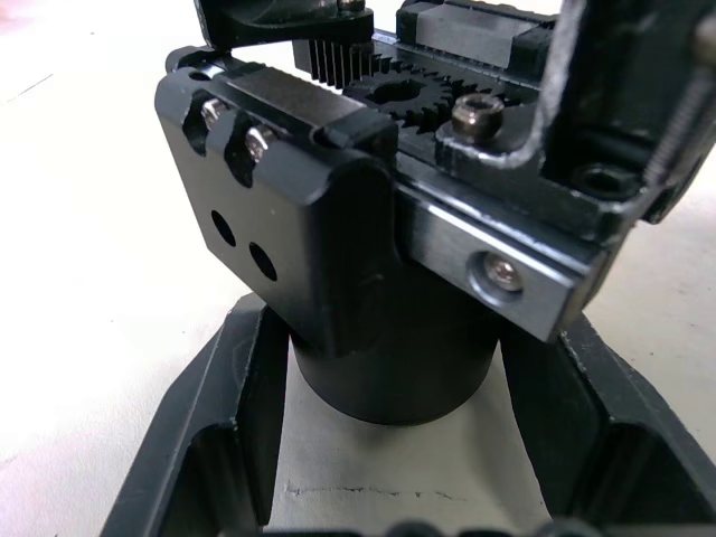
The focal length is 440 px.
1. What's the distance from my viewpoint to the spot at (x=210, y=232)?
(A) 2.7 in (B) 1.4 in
(A)
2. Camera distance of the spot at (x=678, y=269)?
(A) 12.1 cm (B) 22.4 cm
(A)
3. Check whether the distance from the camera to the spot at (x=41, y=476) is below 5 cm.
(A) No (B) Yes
(A)
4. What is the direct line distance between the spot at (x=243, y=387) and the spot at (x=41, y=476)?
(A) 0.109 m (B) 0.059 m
(B)
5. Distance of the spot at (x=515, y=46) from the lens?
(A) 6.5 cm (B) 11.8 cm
(A)
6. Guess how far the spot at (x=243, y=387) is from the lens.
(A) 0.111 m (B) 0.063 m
(B)
